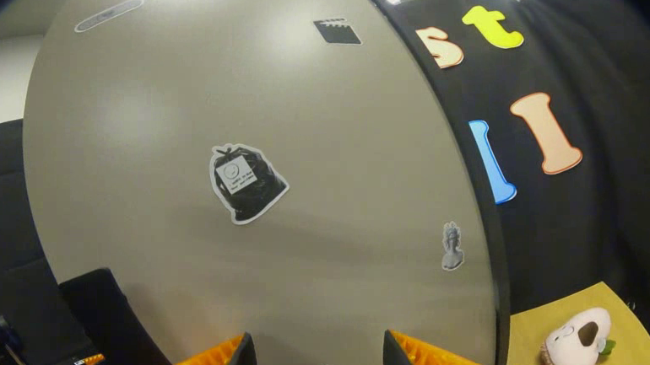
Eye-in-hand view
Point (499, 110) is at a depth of 772mm.
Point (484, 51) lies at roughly 840mm from the camera.
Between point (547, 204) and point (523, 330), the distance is 440mm.
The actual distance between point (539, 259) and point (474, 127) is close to 526mm.
